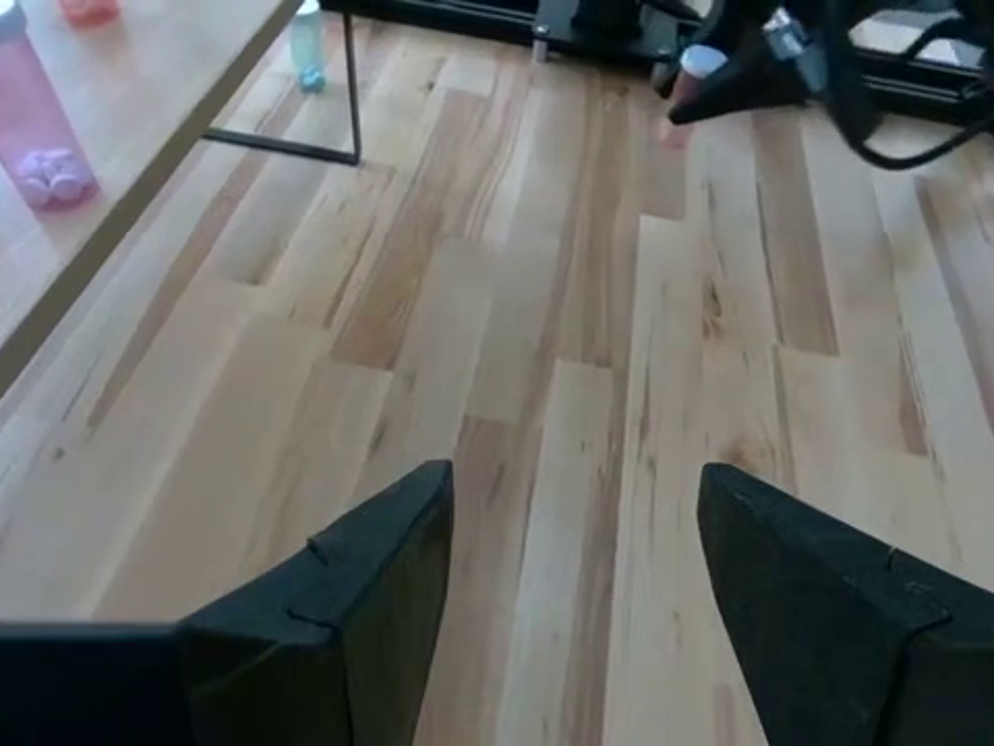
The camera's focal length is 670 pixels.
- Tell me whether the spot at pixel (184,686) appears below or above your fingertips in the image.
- Below.
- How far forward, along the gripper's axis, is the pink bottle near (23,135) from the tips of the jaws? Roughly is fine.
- 12 cm.
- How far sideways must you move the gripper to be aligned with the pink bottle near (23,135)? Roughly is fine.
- Left by 17 cm.
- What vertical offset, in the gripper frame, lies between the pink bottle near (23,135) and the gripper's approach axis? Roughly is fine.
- Up by 6 cm.
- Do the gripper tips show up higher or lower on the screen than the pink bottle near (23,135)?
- Lower.
